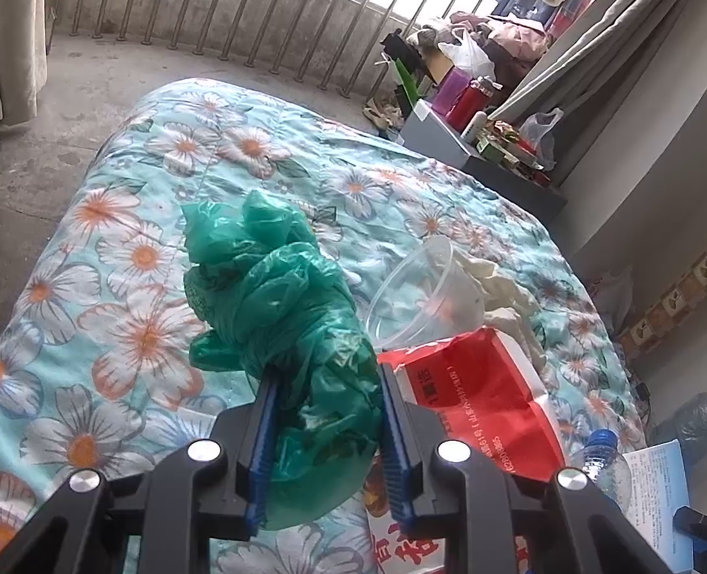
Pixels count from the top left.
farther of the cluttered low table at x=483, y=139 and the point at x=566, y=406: cluttered low table at x=483, y=139
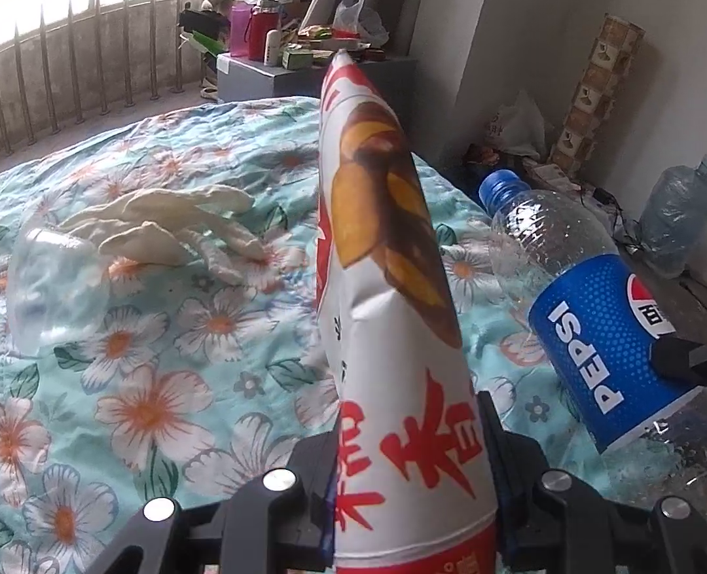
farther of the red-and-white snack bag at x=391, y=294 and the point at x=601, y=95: point at x=601, y=95
